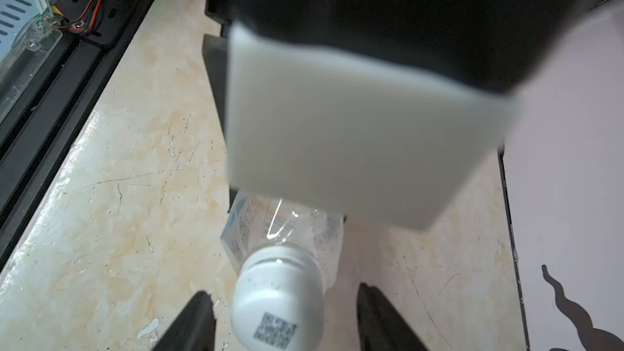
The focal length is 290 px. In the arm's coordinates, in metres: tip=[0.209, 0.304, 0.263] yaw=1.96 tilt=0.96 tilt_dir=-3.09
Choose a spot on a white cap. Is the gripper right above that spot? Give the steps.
White cap: at (277, 315)
Spot straight below the gripper: (287, 304)
Offset right in the picture: about -0.005 m
Offset up in the picture: about -0.002 m
Picture right, in the arm's axes = (cos(yaw), sin(yaw)) = (cos(1.96), sin(1.96)) = (-0.379, 0.925)
Picture up, in the arm's axes = (-sin(yaw), cos(yaw)) = (-0.925, -0.379)
Move = offset right * picture right + offset up * picture up = -0.005 * (-0.379, 0.925) + (-0.002) * (-0.925, -0.379) = (0.004, -0.004) m
Goal = tip + move = (0.209, 0.304) + (0.004, -0.004) = (0.213, 0.300) m
Length of the move = sqrt(0.004^2 + (-0.004)^2) = 0.006 m
Lined up (within 0.02 m)? 0.006 < 0.02, so yes
